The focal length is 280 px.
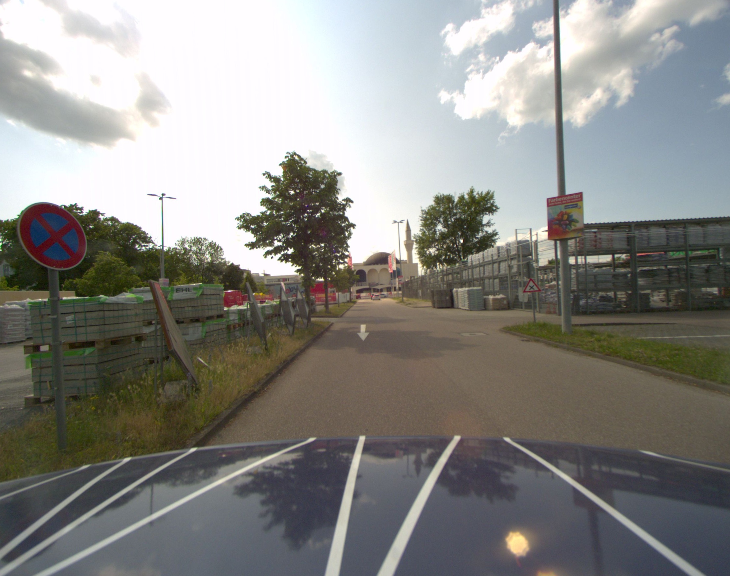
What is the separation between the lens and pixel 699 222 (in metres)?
14.6

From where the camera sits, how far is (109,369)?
4.26 m

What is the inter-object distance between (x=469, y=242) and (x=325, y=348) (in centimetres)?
5088

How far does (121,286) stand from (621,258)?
111ft

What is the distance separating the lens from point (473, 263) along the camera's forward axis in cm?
2592

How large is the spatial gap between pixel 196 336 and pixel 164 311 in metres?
1.11

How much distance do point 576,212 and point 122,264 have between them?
29.3 m

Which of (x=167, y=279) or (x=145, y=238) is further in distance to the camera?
(x=145, y=238)

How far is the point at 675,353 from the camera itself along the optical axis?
572cm

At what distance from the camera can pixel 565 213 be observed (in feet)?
25.9

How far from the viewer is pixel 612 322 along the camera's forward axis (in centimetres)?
1176

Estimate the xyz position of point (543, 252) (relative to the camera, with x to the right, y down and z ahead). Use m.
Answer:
(9.71, -1.89, 15.52)

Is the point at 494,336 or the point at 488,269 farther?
the point at 488,269

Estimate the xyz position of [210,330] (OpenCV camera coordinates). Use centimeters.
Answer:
(-392, 108, 702)

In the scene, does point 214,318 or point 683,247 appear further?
point 683,247

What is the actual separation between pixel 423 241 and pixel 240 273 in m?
44.6

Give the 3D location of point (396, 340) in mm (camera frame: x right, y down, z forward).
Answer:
(1067, 1854, 9789)

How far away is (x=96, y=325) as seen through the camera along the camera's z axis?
4113mm

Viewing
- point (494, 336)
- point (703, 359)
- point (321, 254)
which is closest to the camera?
point (703, 359)

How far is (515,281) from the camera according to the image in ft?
70.2

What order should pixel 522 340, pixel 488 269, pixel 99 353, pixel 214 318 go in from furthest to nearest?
pixel 488 269, pixel 522 340, pixel 214 318, pixel 99 353

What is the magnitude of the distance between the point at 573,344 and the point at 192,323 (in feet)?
31.3

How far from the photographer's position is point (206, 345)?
681 centimetres
